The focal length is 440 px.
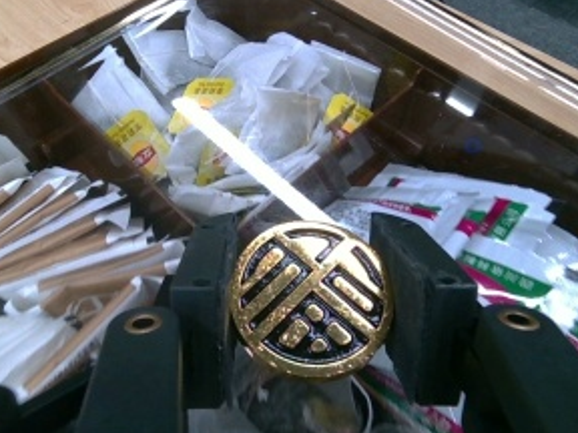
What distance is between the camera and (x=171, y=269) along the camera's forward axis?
14.7 centimetres

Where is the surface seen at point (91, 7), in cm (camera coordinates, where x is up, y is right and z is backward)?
(15.1, -14.2, -30.4)

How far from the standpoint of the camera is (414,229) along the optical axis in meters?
0.094

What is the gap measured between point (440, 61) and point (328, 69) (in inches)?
1.99

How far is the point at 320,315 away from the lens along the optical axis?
0.285 ft

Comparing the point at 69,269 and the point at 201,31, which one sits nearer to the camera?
the point at 69,269

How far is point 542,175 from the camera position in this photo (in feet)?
0.621

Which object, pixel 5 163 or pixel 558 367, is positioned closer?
pixel 558 367

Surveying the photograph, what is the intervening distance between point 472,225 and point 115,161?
144mm

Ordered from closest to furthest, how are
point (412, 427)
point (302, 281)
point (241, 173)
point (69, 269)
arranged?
point (302, 281) < point (412, 427) < point (69, 269) < point (241, 173)

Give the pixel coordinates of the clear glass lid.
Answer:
[532, 105]

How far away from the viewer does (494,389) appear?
0.062 metres

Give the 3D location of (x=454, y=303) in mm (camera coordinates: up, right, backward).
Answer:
(-14, 27, -72)

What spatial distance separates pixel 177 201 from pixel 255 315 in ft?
0.297

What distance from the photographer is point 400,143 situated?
0.228 meters

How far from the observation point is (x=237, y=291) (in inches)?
3.52

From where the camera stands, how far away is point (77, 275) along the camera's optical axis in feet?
0.476

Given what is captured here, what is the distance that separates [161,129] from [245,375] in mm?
121
